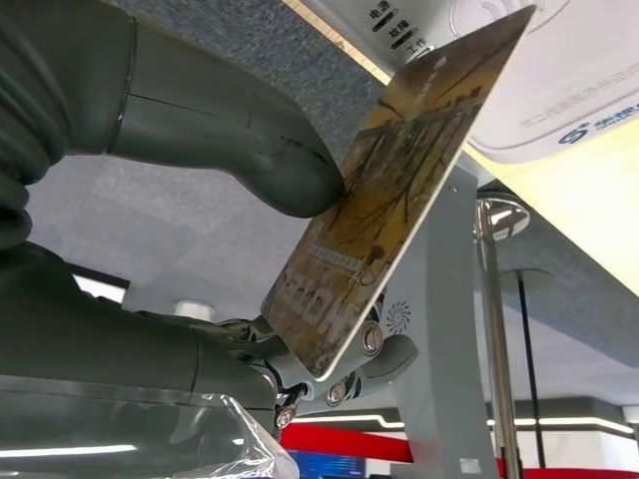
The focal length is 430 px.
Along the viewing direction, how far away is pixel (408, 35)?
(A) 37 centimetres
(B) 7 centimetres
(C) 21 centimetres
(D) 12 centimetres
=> (D)
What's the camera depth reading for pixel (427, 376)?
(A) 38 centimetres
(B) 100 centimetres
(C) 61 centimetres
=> (B)
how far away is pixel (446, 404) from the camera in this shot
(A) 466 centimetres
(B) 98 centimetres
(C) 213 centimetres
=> (B)
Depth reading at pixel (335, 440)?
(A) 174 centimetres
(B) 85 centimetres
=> (B)
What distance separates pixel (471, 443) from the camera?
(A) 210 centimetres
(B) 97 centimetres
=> (B)
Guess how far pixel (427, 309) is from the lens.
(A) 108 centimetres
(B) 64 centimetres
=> (A)
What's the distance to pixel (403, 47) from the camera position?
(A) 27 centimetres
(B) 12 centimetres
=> (B)
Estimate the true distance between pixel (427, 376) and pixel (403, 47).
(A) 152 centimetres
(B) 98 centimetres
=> (B)
